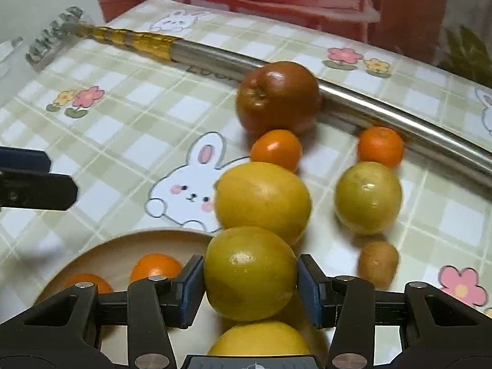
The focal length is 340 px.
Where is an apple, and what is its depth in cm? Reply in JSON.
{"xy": [278, 97], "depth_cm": 23.9}
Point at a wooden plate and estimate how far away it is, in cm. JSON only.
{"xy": [123, 253], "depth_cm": 20.8}
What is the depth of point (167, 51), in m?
0.360
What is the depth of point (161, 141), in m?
0.295
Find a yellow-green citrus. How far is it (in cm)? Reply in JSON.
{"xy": [250, 273], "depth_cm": 12.6}
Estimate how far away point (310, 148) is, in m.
0.275
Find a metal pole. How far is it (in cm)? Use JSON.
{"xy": [447, 136], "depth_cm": 23.3}
